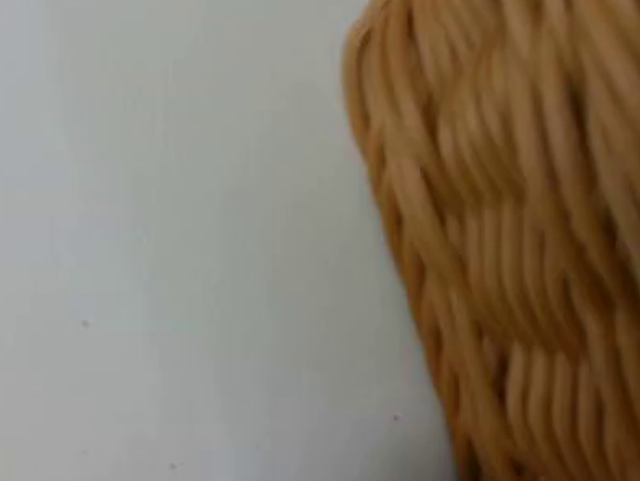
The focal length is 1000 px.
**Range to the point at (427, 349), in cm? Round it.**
16 centimetres or so.

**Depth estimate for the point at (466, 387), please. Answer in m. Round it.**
The camera is 0.15 metres from the point at (466, 387).

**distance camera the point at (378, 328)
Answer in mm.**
Depth: 162 millimetres.

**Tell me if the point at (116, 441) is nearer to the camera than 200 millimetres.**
Yes.

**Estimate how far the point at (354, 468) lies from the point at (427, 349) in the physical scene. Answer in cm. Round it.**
2 centimetres

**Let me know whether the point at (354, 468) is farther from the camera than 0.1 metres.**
Yes.

